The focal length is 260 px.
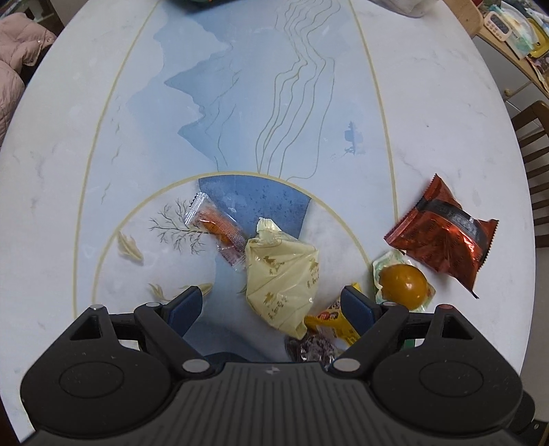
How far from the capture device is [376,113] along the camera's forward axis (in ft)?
0.78

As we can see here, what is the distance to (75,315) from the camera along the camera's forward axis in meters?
0.17

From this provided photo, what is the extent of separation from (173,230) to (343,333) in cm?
15.0

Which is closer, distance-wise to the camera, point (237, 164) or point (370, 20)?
point (237, 164)

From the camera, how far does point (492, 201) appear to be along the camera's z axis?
24.1 cm

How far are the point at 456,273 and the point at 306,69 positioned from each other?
0.25 meters

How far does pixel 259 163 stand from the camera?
0.698 ft

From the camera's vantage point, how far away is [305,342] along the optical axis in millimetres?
166

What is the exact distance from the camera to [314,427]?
4.1 centimetres

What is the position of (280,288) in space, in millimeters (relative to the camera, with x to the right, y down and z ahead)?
(5, 33, 140)

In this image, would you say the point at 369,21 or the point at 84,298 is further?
the point at 369,21

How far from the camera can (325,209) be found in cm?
21.3

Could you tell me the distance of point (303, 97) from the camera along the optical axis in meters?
0.23

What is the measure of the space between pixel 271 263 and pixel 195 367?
0.286 ft

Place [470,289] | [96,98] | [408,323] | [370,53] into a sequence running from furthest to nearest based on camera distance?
[370,53], [96,98], [470,289], [408,323]

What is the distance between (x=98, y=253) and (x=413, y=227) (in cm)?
27.5

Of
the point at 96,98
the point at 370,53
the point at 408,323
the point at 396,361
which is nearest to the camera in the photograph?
the point at 396,361

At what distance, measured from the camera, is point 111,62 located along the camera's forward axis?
213 millimetres

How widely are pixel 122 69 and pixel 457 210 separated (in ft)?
1.21

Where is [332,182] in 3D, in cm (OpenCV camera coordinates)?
(5.3, -4.0, 21.8)

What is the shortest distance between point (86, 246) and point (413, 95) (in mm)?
388

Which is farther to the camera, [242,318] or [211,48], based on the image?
[211,48]

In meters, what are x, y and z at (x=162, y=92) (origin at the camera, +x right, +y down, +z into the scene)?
(-0.109, -0.136, 0.213)
